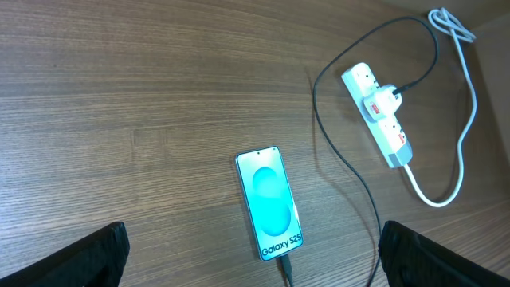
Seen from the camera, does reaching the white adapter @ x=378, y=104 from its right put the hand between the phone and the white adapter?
no

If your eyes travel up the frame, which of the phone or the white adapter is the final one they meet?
the white adapter

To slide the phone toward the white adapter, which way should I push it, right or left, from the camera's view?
right

